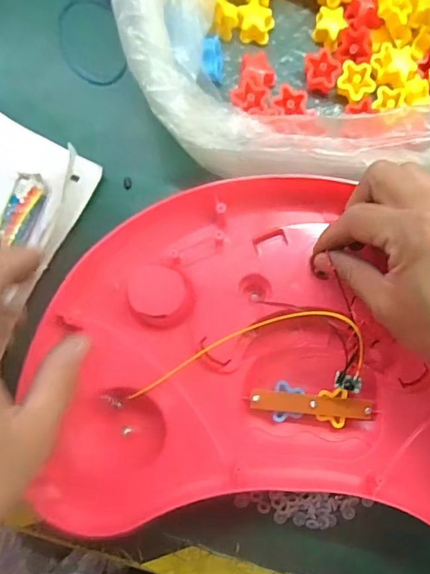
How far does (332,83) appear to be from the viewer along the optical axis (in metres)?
0.36

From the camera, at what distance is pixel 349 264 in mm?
277

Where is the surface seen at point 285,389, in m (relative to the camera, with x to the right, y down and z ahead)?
(0.048, 0.070, 0.304)

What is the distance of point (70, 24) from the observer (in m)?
0.38

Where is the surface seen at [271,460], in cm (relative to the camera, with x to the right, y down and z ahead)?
(3.6, 11.3, 28.6)

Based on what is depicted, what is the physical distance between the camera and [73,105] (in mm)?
372

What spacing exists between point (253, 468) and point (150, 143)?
237 millimetres

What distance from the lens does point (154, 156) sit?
0.37 meters

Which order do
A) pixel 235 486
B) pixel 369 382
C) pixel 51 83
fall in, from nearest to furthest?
pixel 235 486 < pixel 369 382 < pixel 51 83

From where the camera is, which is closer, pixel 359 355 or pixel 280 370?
pixel 359 355

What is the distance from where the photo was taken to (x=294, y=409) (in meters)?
0.30

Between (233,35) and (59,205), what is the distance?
0.17 metres

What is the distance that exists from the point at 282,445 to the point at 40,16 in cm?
32.4

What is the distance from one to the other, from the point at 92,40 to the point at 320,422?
0.982ft

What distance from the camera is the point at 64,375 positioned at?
251mm

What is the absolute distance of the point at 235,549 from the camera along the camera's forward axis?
0.30m

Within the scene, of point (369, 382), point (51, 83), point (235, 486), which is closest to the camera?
point (235, 486)

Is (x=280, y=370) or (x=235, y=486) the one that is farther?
(x=280, y=370)

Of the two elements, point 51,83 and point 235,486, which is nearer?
point 235,486

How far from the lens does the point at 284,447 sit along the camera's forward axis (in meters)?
0.29

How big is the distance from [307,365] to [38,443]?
16.8cm

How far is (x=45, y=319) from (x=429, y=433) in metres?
0.25

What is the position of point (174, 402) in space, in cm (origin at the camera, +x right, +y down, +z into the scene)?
(-2.4, 7.5, 29.4)
